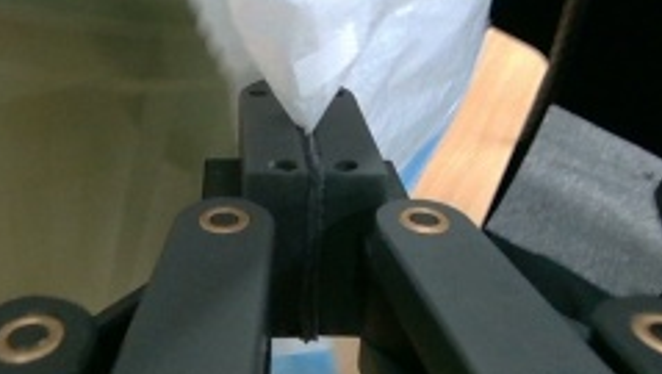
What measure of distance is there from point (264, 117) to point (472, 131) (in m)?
0.382

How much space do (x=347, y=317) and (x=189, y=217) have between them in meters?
0.032

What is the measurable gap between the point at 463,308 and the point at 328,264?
0.031 metres

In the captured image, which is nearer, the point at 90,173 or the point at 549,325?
the point at 549,325

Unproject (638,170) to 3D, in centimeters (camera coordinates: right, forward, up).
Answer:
(82.0, 173.3, 4.9)

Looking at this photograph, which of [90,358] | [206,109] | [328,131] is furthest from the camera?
[206,109]

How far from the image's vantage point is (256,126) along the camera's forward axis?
10.2cm

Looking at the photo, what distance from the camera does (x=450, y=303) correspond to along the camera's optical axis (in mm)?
66

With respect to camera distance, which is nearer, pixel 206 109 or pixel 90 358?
pixel 90 358

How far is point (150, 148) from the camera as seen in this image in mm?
150

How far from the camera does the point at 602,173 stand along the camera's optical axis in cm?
167.3

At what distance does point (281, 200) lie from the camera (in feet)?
0.290

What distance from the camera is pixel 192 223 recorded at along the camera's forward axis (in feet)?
0.253

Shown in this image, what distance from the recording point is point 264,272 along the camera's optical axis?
0.227 feet

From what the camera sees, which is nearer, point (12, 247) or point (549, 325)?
point (549, 325)

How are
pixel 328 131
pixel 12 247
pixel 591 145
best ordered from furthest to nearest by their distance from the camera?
1. pixel 591 145
2. pixel 12 247
3. pixel 328 131

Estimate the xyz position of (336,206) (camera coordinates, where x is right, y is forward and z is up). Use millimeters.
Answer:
(1, 90, -3)

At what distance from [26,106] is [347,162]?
82mm

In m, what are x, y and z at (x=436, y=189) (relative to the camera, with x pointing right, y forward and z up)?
(0.067, 0.405, -0.001)

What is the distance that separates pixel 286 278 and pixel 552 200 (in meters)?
1.529

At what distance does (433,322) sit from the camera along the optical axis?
0.212ft

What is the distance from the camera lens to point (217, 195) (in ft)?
0.320
